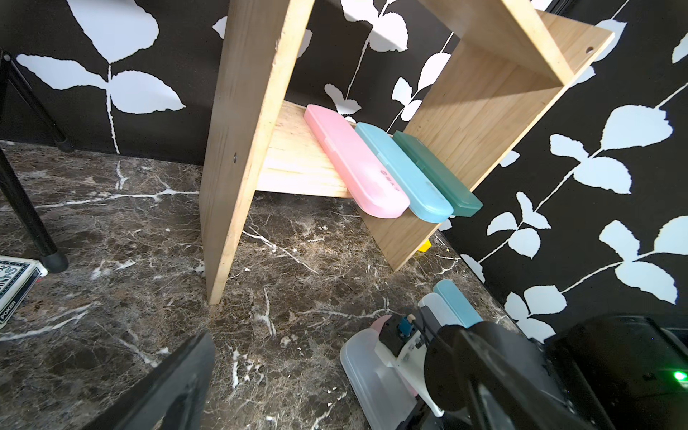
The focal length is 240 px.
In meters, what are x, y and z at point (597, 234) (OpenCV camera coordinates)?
(0.632, 0.059, 0.586)

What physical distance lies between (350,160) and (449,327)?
0.189m

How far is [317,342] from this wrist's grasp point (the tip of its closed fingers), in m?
0.301

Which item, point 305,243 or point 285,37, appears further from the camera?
point 305,243

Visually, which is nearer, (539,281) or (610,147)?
(610,147)

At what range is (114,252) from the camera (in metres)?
0.323

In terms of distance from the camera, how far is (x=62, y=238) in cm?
30.7

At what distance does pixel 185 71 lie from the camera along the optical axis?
1.386ft

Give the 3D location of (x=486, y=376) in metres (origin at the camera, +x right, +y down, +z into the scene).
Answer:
(0.048, 0.051, 0.079)

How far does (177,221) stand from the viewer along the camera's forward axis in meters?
0.396

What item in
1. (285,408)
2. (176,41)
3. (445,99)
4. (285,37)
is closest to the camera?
(285,37)

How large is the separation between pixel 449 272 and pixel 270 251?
0.498 m

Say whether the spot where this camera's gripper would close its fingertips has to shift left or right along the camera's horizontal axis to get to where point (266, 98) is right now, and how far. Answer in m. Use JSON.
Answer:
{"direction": "left", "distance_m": 0.052}

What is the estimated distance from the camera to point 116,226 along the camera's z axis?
34.7 cm

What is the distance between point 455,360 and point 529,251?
781mm

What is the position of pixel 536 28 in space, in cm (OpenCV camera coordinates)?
(19.6, -16.7, 23.8)

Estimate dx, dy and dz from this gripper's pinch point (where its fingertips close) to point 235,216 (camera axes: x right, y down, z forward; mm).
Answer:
(-101, -43, 143)

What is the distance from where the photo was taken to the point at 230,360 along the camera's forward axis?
0.298 meters

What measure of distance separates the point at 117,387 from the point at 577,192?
93.9cm

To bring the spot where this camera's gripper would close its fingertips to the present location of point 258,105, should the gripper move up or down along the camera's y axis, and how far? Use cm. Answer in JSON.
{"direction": "up", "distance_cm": 12.4}

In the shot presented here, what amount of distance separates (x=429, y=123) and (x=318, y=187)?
0.344 m

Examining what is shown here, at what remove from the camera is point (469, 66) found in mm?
434

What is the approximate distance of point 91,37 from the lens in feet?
1.149

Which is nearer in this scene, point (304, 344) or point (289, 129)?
point (289, 129)

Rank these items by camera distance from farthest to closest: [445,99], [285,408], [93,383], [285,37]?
[445,99] > [285,408] > [93,383] > [285,37]

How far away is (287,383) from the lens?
12.16 inches

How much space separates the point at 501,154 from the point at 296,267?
0.390 meters
